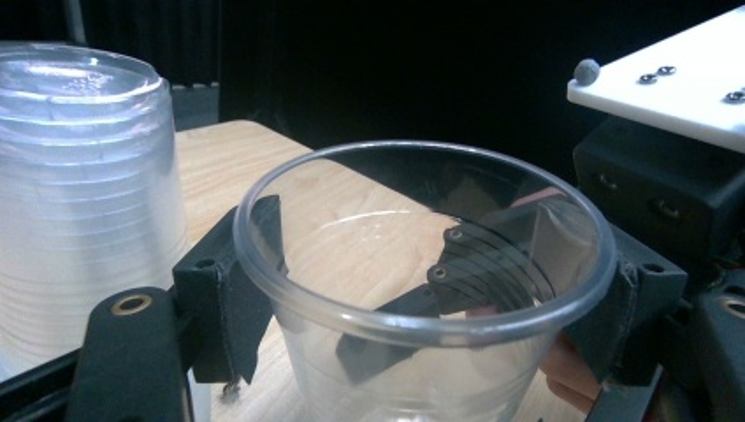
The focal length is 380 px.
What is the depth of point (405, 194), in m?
0.136
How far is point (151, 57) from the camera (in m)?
2.038
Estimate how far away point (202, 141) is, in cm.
49.0
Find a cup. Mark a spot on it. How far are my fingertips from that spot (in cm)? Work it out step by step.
Where the fingertips would meet: at (405, 236), depth ~ 11.4 cm
Cup: at (426, 252), depth ~ 14.4 cm
Forward = object depth - fingertip depth = 14.4 - 11.4 = 3.0 cm
Right of the fingertips ~ 1.1 cm
Down from the fingertips ~ 0.8 cm
Straight-line distance = sqrt(forward**2 + right**2 + down**2) = sqrt(3.0**2 + 1.1**2 + 0.8**2) = 3.3 cm
